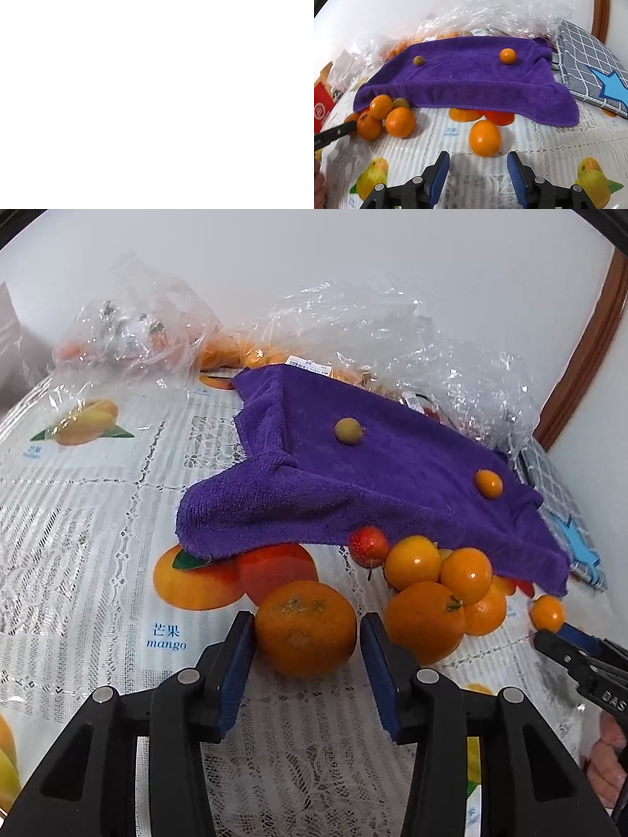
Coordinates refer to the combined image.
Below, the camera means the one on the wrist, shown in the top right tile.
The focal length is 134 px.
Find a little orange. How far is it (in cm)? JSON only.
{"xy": [485, 137], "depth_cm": 11.4}
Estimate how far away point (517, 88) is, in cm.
13.7
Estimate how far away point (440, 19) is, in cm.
33.3
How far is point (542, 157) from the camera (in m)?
0.12
